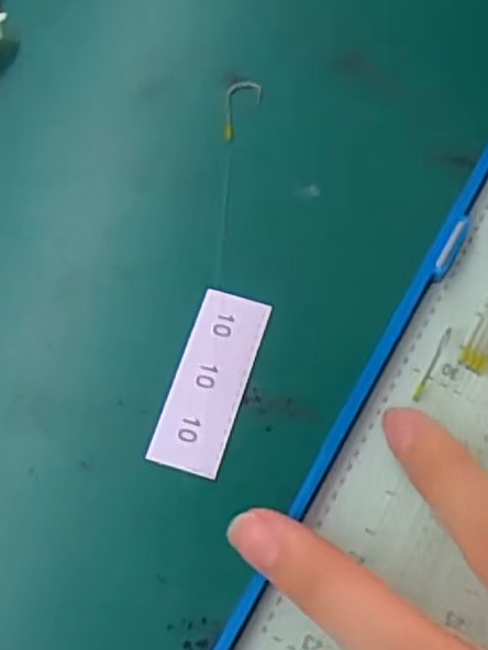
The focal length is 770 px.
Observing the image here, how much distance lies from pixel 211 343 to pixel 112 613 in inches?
2.65

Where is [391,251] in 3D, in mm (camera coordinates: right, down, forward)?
(41, -21, 207)

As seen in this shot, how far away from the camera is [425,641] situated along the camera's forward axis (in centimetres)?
15.2

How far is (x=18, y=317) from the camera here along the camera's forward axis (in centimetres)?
21.3

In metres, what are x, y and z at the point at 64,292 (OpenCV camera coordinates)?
(-0.049, -0.010, 0.213)

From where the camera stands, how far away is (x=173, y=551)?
19.4 centimetres

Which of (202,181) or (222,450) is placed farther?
(202,181)

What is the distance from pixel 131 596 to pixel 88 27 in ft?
0.542

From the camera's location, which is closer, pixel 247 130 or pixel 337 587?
pixel 337 587

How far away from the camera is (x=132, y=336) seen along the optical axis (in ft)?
0.679

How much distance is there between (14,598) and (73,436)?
39 millimetres

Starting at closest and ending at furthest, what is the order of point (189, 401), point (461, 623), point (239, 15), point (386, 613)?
point (386, 613) → point (461, 623) → point (189, 401) → point (239, 15)

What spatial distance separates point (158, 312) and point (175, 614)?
73mm

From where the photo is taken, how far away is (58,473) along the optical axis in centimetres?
20.1

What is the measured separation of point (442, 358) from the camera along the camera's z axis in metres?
0.194

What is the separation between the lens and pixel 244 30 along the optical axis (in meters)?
0.231

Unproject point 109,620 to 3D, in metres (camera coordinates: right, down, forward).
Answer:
(-0.031, 0.068, 0.191)

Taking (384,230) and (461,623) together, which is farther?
(384,230)

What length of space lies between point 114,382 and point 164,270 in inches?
1.28

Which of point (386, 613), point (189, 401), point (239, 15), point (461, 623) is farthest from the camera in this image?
point (239, 15)

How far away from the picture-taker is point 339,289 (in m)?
0.207

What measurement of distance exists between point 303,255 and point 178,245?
0.035m

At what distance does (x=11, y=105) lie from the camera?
234 mm
